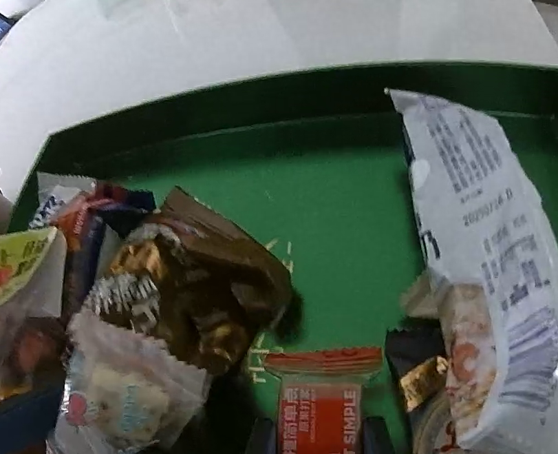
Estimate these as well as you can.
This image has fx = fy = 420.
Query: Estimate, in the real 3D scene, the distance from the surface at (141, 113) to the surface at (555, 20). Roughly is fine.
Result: The estimated distance from the surface at (555, 20) to the surface at (141, 113) is 2001 mm.
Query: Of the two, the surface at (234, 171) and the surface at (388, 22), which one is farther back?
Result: For the surface at (234, 171) versus the surface at (388, 22), the deeper object is the surface at (388, 22).
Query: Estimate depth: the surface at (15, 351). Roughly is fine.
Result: The estimated depth of the surface at (15, 351) from the camera is 139 mm.
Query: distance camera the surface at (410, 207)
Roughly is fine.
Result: The surface at (410, 207) is at a depth of 172 mm.
